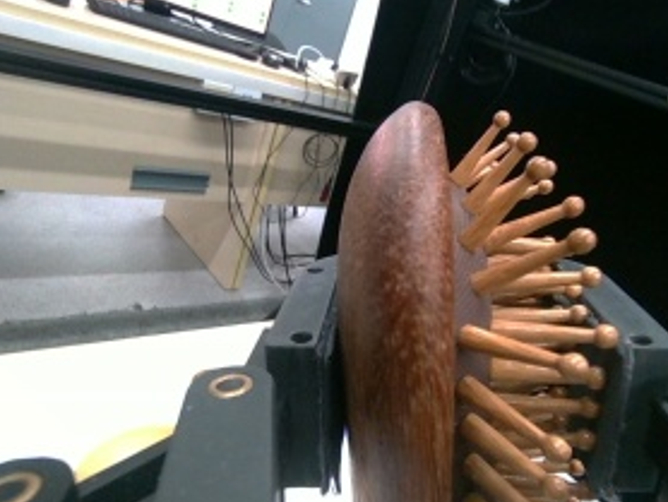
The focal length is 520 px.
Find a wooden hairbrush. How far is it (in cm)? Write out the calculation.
Pixel: (474, 383)
Edges: (342, 330), (614, 327)
Size in pixels = sqrt((614 - 342)^2 + (330 - 327)^2) = 272 px
Real size ≈ 4.4 cm
Depth = focal length * real size / size in pixels = 520 * 4.4 / 272 = 8.4 cm
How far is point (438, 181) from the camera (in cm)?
7.9
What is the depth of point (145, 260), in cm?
173.4
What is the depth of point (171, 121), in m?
1.344
